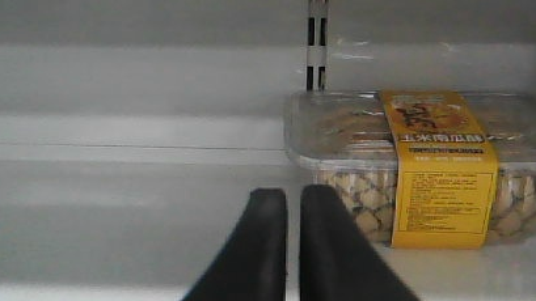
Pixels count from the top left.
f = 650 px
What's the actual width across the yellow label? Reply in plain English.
To fit around the yellow label, the fingers should spread 7.5 cm.

